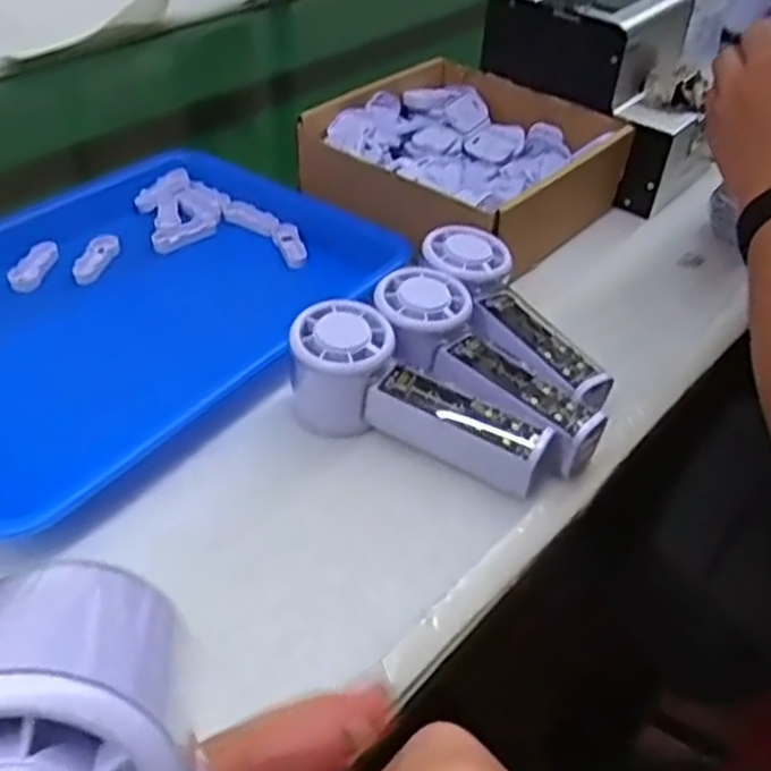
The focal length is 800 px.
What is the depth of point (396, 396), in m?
0.420
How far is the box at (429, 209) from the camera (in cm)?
64.5
